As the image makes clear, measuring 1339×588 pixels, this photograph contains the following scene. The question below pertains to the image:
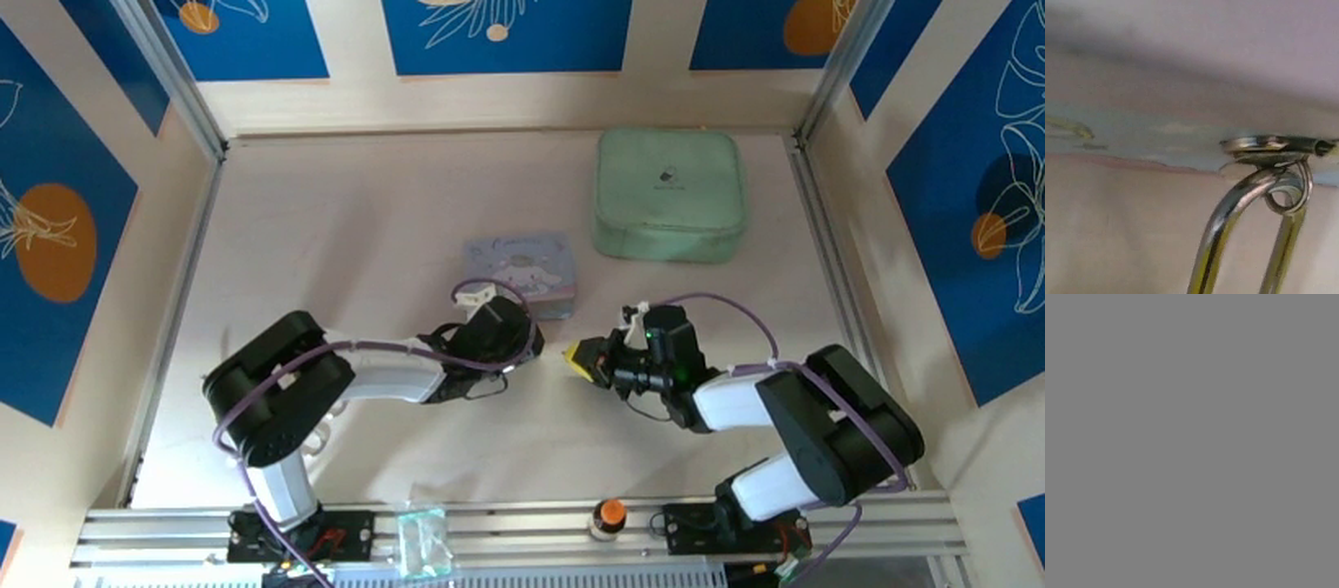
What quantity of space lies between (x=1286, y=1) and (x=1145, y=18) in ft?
0.041

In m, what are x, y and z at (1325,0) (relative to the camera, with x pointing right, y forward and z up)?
(0.011, 0.038, 0.012)

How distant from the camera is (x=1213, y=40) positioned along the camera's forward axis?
3.1 cm

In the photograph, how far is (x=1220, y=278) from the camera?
0.120m

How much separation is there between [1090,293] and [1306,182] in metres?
0.055

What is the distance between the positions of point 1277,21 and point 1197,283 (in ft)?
0.167

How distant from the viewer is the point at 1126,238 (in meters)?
0.106

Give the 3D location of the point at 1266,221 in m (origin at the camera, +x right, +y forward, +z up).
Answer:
(0.021, 0.131, -0.021)

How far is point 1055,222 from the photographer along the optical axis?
9.7 cm

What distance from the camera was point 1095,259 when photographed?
0.101 m

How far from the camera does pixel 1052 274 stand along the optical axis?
9.6 centimetres

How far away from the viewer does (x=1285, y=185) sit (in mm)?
74

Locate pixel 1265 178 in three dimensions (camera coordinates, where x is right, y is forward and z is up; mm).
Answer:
(12, 73, -5)

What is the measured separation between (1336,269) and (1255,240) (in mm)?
36

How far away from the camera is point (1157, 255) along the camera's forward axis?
4.34 inches

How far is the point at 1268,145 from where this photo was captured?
6.2 cm
